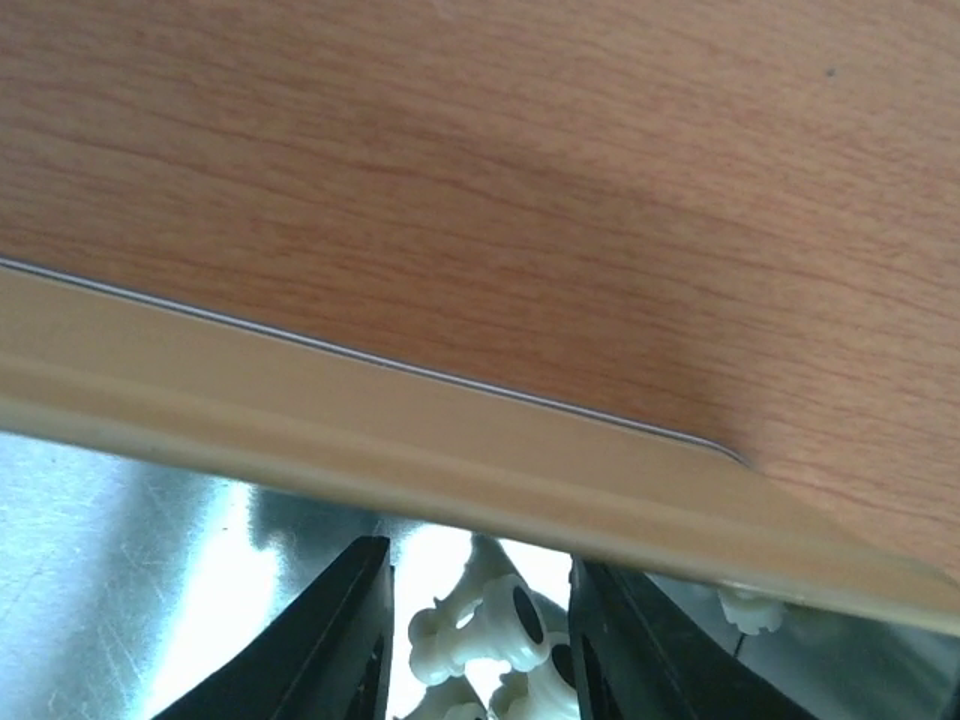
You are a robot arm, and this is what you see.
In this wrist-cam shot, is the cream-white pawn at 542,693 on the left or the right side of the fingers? right
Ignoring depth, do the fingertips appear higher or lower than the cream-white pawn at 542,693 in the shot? higher
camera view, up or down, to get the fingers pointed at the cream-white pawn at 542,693 down
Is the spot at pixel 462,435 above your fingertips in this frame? yes
